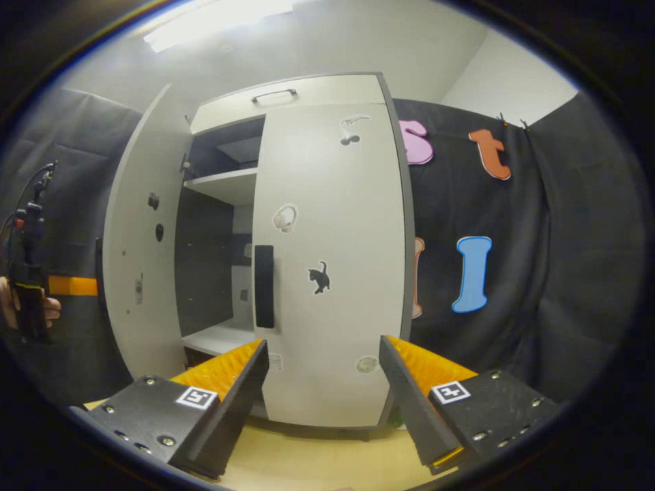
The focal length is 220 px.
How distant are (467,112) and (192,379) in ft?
3.939

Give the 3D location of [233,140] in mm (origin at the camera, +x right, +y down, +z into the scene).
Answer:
(-251, -326, 493)

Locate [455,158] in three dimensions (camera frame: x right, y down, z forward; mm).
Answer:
(486, -375, 666)

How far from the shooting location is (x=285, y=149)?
351 mm

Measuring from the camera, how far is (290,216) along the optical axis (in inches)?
13.31

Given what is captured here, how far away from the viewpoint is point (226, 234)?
635 mm

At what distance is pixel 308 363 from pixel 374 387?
0.418 ft

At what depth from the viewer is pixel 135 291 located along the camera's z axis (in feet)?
0.905

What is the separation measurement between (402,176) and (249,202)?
478 mm

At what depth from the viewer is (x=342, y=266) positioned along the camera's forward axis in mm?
325

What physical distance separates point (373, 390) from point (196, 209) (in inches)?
23.84

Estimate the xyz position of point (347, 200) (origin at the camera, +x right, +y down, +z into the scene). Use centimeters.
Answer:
(3.2, -8.0, 33.3)

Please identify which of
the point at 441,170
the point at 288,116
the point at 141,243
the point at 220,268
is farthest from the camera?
the point at 441,170

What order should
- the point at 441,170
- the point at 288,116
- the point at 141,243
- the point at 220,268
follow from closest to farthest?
the point at 141,243
the point at 288,116
the point at 220,268
the point at 441,170

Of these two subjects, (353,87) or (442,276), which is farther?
(442,276)

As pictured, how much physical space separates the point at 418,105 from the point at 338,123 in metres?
0.663

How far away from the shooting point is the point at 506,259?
2.087ft

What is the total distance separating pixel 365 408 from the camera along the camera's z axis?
11.79 inches

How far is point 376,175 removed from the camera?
0.333 meters

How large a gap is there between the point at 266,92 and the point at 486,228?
855mm

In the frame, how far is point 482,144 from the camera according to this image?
2.115ft

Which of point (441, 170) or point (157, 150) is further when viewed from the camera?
point (441, 170)

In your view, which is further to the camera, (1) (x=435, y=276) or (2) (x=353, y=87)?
(1) (x=435, y=276)
